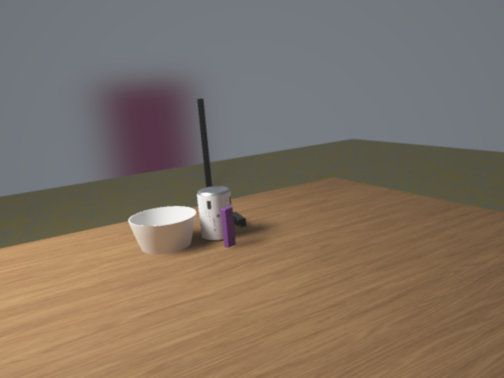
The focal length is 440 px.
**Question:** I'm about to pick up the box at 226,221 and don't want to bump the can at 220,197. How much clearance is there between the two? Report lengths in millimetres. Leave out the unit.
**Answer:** 27

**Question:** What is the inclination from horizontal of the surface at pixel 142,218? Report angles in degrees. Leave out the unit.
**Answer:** 76

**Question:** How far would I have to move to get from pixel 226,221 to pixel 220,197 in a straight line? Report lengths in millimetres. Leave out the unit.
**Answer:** 63

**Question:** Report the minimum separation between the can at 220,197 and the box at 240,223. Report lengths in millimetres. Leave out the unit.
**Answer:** 33

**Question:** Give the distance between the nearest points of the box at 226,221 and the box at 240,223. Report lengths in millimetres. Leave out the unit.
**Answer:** 108

